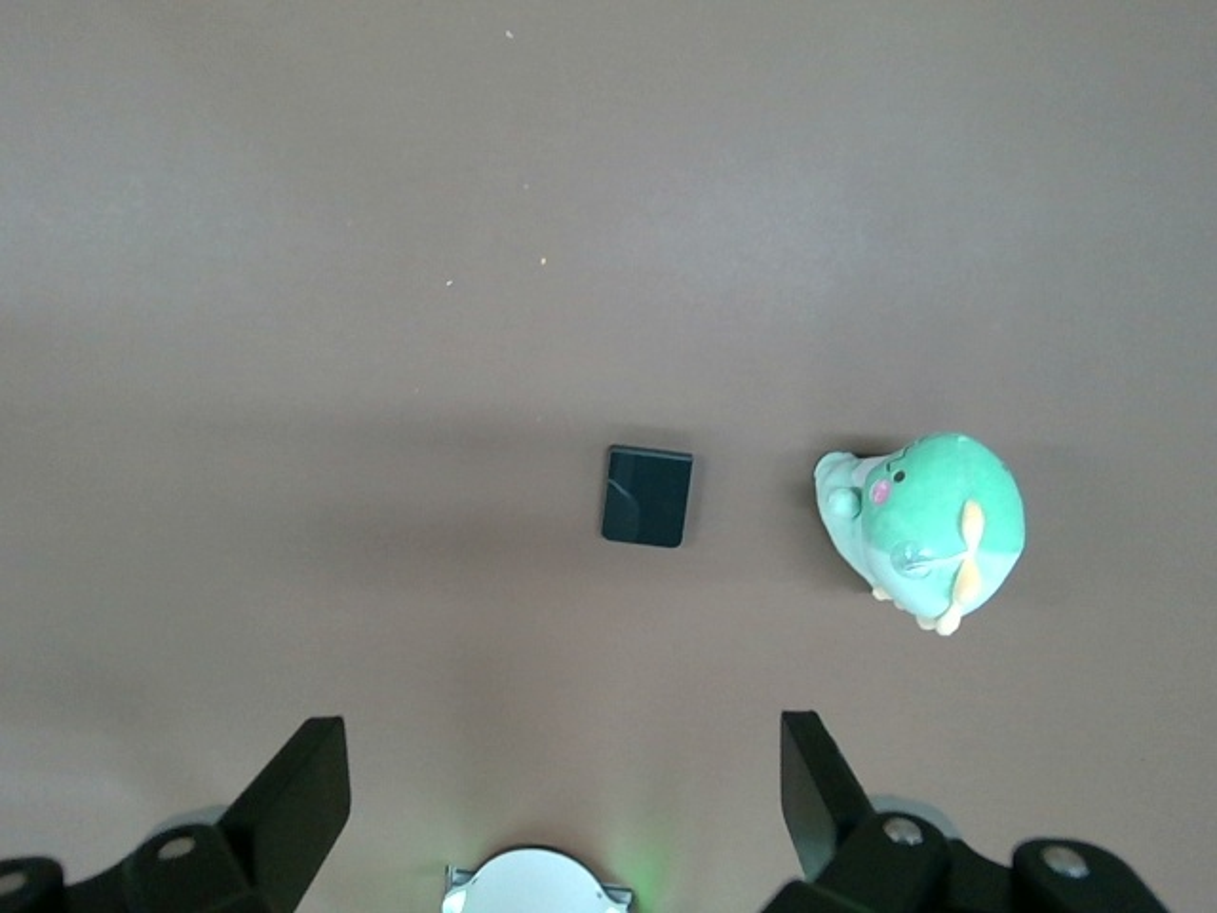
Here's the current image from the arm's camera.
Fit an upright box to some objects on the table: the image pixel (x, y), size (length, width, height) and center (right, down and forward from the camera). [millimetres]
1. turquoise plush toy: [934, 525]; [117, 97, 182]; [219, 35, 544] mm

